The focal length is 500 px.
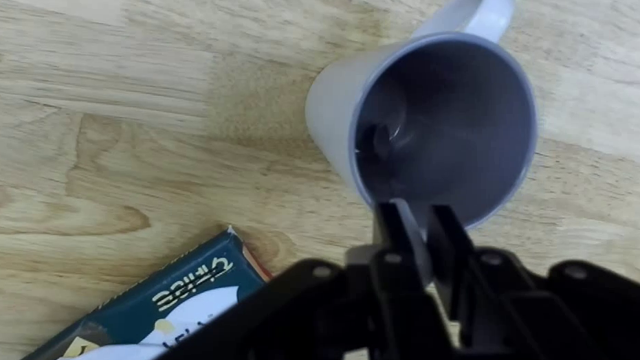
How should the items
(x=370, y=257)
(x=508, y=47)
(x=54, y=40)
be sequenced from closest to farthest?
(x=370, y=257) < (x=54, y=40) < (x=508, y=47)

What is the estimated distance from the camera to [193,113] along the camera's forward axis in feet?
1.00

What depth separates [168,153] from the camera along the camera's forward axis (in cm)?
30.7

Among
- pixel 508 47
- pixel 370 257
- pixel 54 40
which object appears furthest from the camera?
pixel 508 47

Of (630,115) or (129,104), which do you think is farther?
(630,115)

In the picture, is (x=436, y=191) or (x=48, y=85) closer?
(x=436, y=191)

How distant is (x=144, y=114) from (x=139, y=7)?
0.196 feet

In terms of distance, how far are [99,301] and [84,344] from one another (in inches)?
1.12

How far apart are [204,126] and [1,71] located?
4.39 inches

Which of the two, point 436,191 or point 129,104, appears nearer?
point 436,191

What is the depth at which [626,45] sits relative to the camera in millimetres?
359

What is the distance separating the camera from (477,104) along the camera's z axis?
9.54 inches

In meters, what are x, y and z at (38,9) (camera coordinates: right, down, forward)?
(-0.152, -0.093, 0.275)

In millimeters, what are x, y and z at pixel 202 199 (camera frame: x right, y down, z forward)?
(-74, 12, 318)

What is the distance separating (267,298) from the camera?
110mm

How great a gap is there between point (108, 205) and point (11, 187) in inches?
2.08

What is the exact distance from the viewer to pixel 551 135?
363 mm

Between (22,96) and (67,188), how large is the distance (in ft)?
0.19

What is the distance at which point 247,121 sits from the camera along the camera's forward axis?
1.027 ft

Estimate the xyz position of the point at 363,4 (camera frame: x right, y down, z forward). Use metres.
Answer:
(0.027, -0.109, 0.312)

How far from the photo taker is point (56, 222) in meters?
0.30

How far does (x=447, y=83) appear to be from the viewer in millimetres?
260

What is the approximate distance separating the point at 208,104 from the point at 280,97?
1.72 inches
